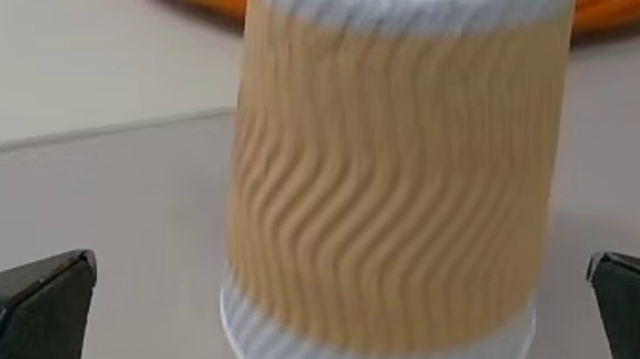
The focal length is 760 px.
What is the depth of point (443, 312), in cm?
13.5
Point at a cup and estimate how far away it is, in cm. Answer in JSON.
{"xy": [395, 154], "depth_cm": 11.6}
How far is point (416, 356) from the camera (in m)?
0.142
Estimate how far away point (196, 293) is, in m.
0.178
